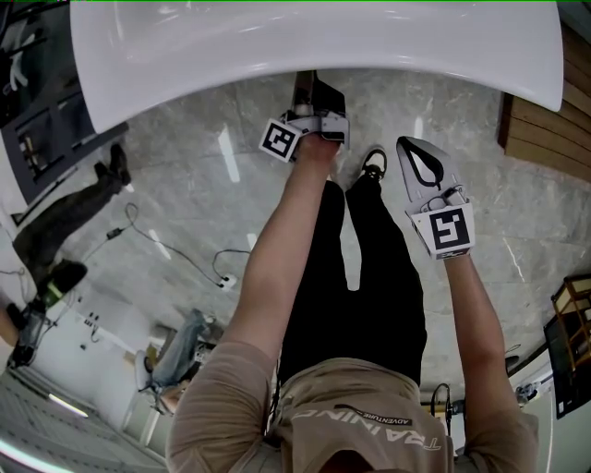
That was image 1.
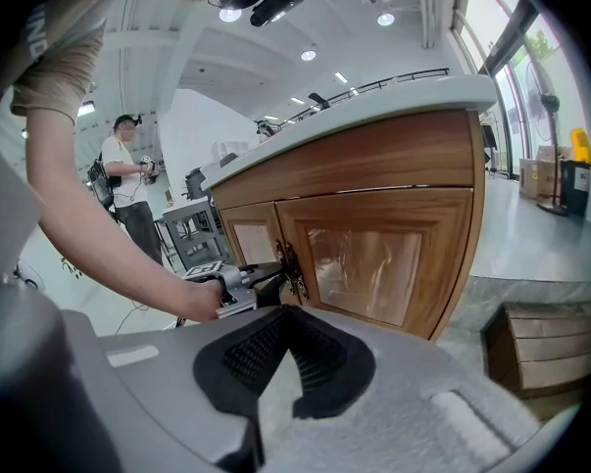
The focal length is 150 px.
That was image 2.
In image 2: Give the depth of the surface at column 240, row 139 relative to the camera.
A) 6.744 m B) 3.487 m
B
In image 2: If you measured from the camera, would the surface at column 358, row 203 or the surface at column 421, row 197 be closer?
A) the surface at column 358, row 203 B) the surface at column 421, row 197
B
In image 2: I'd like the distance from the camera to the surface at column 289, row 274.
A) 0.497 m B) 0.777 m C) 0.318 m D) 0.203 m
C
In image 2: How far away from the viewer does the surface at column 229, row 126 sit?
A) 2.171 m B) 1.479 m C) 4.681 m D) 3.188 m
D
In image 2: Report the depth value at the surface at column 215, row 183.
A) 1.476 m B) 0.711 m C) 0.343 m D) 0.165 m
C
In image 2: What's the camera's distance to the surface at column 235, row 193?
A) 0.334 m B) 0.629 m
A
